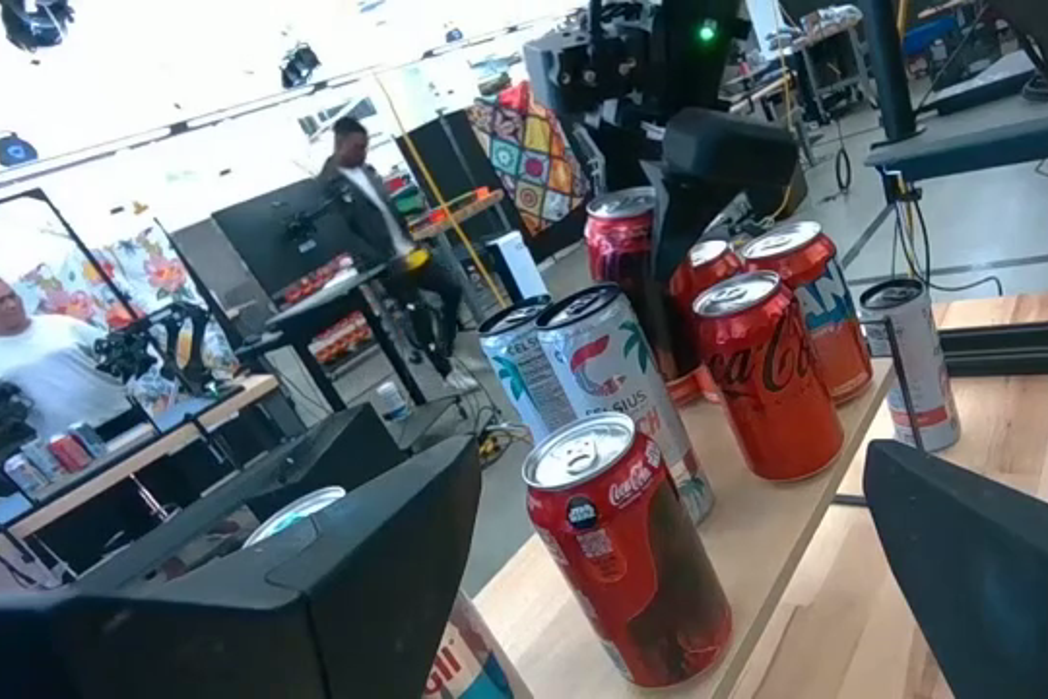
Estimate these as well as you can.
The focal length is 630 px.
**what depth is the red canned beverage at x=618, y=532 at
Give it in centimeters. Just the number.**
25.7

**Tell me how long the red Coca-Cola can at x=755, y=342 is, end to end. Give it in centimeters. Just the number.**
12.8

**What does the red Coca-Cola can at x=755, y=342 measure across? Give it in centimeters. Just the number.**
5.9

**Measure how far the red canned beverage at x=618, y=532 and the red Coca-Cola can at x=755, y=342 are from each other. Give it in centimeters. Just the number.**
14.6

